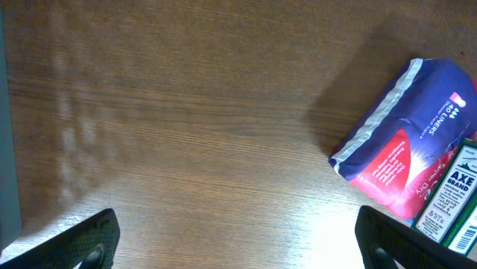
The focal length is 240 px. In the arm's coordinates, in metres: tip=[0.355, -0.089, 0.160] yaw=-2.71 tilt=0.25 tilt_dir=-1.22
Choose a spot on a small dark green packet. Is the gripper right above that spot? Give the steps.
Small dark green packet: at (446, 219)
Spot straight below the gripper: (234, 134)
Offset right in the picture: about 0.177 m
Offset up in the picture: about -0.055 m
Picture right, in the arm's axes = (cos(yaw), sin(yaw)) = (cos(-2.71), sin(-2.71)) = (-0.908, -0.418)
Picture up, in the arm's axes = (-sin(yaw), cos(yaw)) = (0.418, -0.908)
Move = offset right * picture right + offset up * picture up = 0.177 * (-0.908, -0.418) + (-0.055) * (0.418, -0.908) = (-0.184, -0.024) m
New position = tip + move = (0.355, -0.089) + (-0.184, -0.024) = (0.171, -0.113) m
Length of the move = sqrt((-0.184)^2 + (-0.024)^2) = 0.186 m
Lined up (within 0.02 m)? 0.186 >= 0.02, so no
